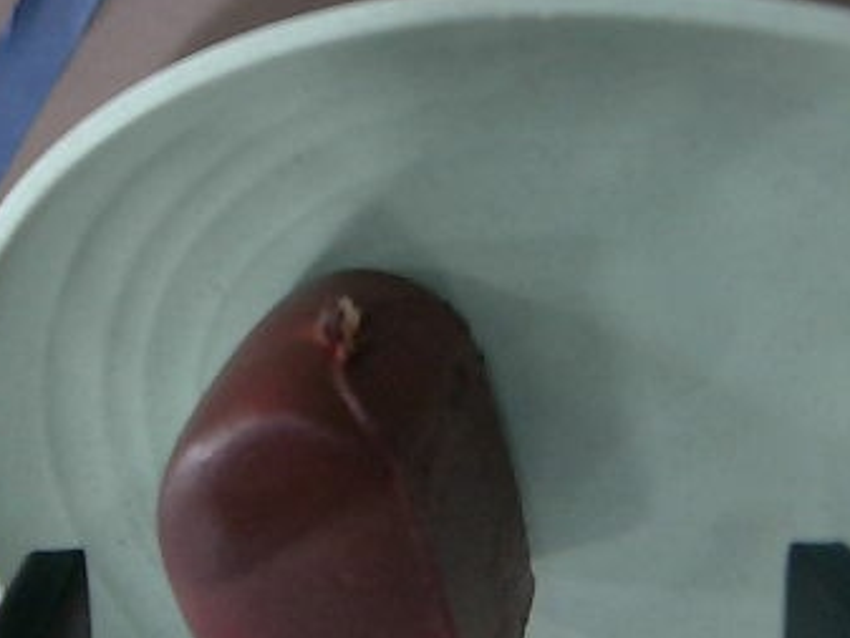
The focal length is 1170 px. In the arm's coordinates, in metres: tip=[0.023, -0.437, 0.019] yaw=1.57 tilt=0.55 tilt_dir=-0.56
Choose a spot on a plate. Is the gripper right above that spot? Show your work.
Plate: pixel (790, 266)
Going straight down, the gripper lands at: (429, 576)
Offset right in the image ≈ 0.038 m
Offset up in the image ≈ 0.048 m
Image right, in the arm's axes = (cos(yaw), sin(yaw)) = (cos(1.57), sin(1.57)) = (0.001, 1.000)
Image up, in the arm's axes = (-sin(yaw), cos(yaw)) = (-1.000, 0.001)
Move = offset right × image right + offset up × image up = 0.038 × (0.001, 1.000) + 0.048 × (-1.000, 0.001) = (-0.048, 0.038) m
New position = tip + move = (0.023, -0.437) + (-0.048, 0.038) = (-0.025, -0.399) m
Distance to move = √((-0.048)² + 0.038²) = 0.061 m
Lined up (within 0.02 m)? 0.061 ≥ 0.02, so no
